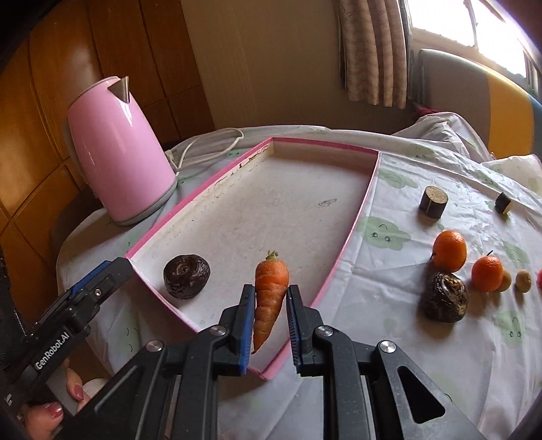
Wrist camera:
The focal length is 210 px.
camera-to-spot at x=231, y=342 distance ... 8 centimeters
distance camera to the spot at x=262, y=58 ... 96 centimeters
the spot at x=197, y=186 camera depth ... 32 centimeters
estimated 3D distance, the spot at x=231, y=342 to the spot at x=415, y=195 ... 28 centimeters
